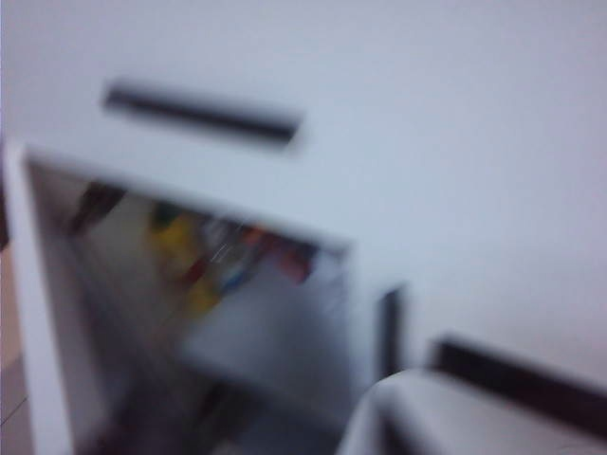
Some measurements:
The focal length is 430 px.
Query: I need to know: is the point at (556, 394) over 20 in from the camera? (yes/no)
Result: no
Query: Tell me how far into the scene the point at (306, 365) sits, measured from the camera. I need it in inches.
Result: about 26.6 in
Query: At what distance from the camera does the point at (381, 304) appear (inches)?
Result: about 12.8 in
Query: Distance from camera to the point at (378, 200): does it exceed 20 in? (yes/no)
Result: no
Query: The point at (513, 98): more than 12 in from the lens or not? (yes/no)
Result: no
Query: What depth would a depth sensor at the camera report for the point at (170, 371) (inches)?
Result: about 29.9 in
